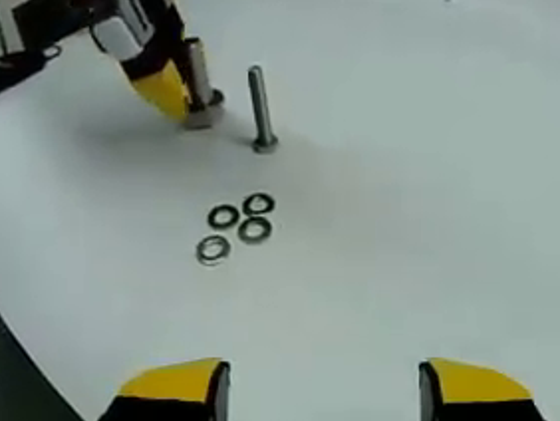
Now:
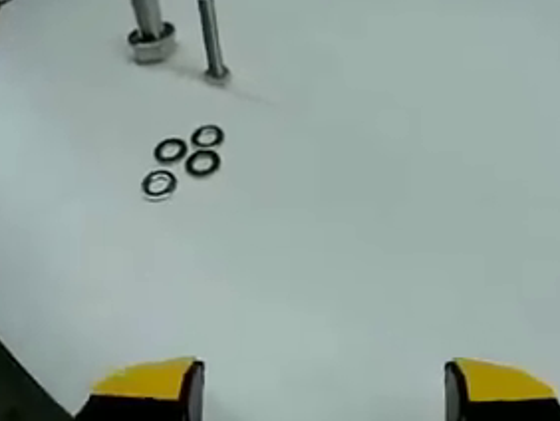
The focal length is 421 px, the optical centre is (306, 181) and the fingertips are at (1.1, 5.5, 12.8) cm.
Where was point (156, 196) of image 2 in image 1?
[210, 260]
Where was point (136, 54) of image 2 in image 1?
[185, 120]
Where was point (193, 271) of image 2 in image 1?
[244, 329]
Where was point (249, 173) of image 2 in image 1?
[298, 238]
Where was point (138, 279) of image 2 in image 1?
[190, 336]
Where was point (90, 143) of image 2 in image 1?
[143, 206]
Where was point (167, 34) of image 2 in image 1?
[216, 101]
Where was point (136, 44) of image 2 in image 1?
[186, 111]
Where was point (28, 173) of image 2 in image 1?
[82, 232]
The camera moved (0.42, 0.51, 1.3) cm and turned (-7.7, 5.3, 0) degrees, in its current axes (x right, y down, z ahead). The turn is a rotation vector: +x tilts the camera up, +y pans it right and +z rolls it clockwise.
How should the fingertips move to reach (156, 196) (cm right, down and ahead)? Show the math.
In image 1: (210, 260)
Lens distortion: too large to triangulate
Depth by eye ≈ 20.5 cm
Right of the camera ≈ -7.6 cm
Down from the camera ≈ 0.8 cm
From the fingertips = (right, down, depth) - fingertips = (-7.6, 0.8, 20.5) - (1.1, 5.5, 12.8) = (-8.7, -4.7, 7.7) cm
Would the fingertips close on that exact spot? no
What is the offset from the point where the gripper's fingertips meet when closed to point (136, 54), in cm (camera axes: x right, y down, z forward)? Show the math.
In image 1: (185, 120)
Lens distortion: too large to triangulate
Depth by eye ≈ 28.0 cm
Right of the camera ≈ -12.5 cm
Down from the camera ≈ -9.3 cm
From the fingertips = (right, down, depth) - fingertips = (-12.5, -9.3, 28.0) - (1.1, 5.5, 12.8) = (-13.6, -14.8, 15.2) cm
Would the fingertips close on that exact spot? no
